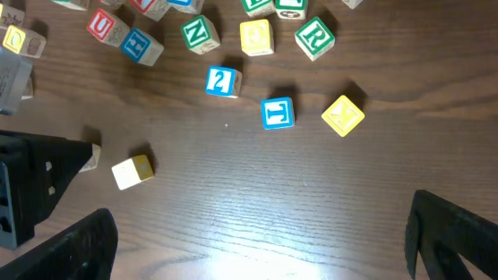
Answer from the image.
Were the wooden block at pixel 198,29 swapped with the yellow cube at pixel 343,115, would the wooden block at pixel 198,29 move toward the right side of the frame? Format: JSON
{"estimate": "yes"}
For an arm entering from the left edge of the camera's view, which of the yellow cube at pixel 343,115 or the wooden block at pixel 198,29 is first in line? Format: JSON
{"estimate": "the wooden block"}
